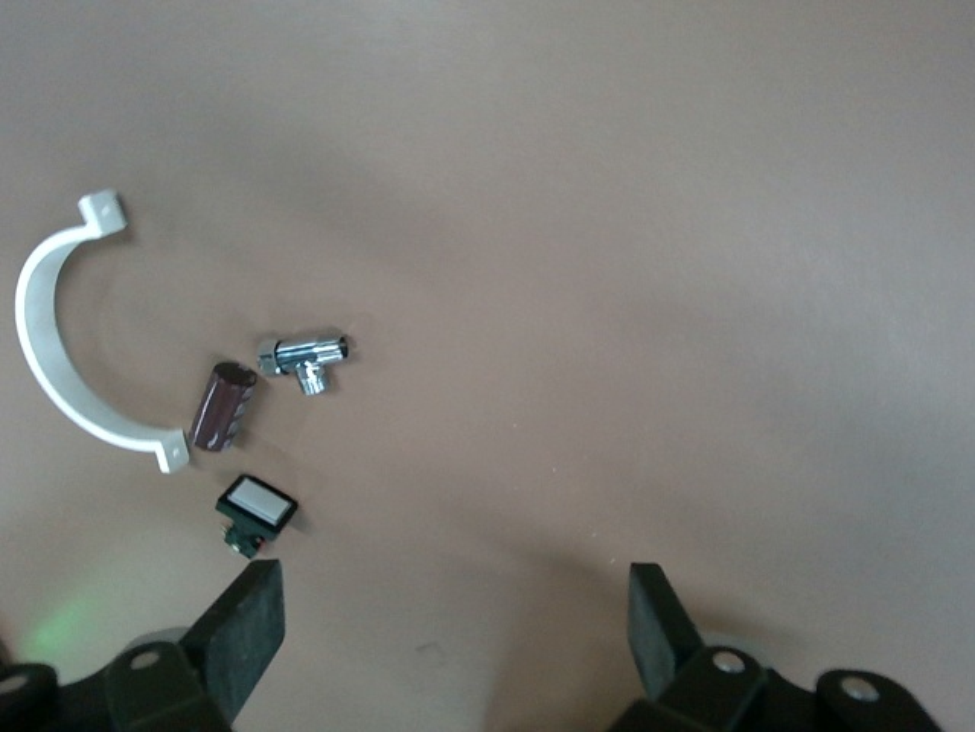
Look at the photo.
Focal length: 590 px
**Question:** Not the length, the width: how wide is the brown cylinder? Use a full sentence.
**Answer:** The brown cylinder has a width of 29 millimeters.

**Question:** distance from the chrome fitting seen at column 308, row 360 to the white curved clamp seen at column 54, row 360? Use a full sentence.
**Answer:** Taking depth into account, the chrome fitting and the white curved clamp are 203 millimeters apart.

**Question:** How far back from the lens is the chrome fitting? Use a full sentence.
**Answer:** The camera is separated from the chrome fitting by 393 millimeters.

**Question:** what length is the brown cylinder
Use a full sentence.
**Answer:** Measured along its longest side, the brown cylinder is about 67 millimeters.

